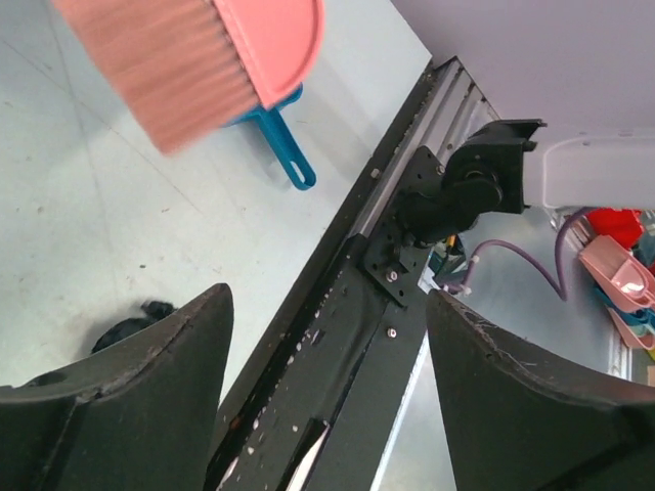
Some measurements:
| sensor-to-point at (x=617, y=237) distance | 78 centimetres |
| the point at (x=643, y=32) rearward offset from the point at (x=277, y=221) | 15 centimetres |
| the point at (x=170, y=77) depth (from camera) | 21 centimetres |
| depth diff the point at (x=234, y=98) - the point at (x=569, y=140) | -10 centimetres |
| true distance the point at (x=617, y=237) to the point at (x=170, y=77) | 83 centimetres |
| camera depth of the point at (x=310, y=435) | 34 centimetres |
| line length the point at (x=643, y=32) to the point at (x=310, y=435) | 60 centimetres |
